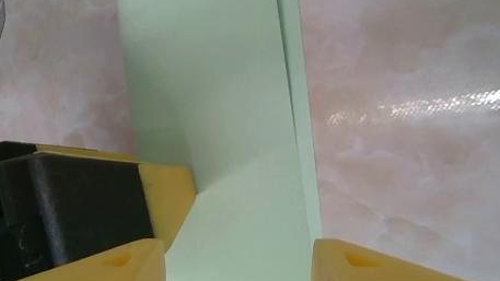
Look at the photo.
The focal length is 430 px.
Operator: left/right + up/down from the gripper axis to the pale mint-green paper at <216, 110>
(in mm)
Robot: 10 to the left, 27 down
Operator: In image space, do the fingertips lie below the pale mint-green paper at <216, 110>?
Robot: yes
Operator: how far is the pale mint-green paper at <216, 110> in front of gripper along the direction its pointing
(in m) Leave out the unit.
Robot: 0.120
